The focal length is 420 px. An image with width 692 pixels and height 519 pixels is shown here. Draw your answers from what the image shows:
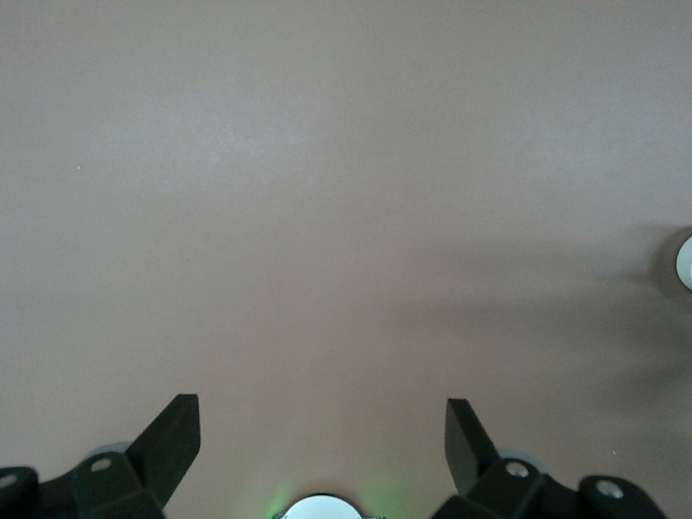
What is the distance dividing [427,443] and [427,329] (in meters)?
0.198

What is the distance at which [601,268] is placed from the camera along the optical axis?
63.6 centimetres

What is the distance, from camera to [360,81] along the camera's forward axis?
1.949ft

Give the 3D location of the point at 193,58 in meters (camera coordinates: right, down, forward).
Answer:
(-0.222, -0.292, 0.592)

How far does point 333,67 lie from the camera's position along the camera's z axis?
0.591 meters

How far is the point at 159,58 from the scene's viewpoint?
59.2cm

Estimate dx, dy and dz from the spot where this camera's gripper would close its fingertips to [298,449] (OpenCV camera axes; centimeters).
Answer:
(-7.4, 24.6, 53.2)

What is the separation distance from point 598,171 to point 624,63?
150mm

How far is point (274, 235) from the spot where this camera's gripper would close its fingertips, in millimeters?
492

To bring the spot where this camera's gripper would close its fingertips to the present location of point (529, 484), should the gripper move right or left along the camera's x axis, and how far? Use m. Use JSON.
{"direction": "right", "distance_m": 0.053}

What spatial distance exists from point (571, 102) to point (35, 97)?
0.774m

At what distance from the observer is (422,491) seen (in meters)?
0.706

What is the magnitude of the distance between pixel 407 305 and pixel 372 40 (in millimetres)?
387

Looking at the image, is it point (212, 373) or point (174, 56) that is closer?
point (174, 56)

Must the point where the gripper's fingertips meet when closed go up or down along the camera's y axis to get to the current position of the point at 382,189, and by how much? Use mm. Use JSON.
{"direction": "up", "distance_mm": 172}

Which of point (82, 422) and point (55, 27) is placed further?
point (82, 422)

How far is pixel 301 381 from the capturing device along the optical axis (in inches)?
26.57

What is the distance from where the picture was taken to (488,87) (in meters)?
0.593

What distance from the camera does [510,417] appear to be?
26.76 inches

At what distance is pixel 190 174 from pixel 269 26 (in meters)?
0.238

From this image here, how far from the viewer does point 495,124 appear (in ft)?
1.975

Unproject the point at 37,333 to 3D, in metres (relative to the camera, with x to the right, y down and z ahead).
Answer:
(-0.501, 0.111, 0.666)

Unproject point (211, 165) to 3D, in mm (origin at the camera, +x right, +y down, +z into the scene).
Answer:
(-204, -145, 617)

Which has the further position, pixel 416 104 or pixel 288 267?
pixel 288 267

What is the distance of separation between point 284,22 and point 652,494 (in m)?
0.945
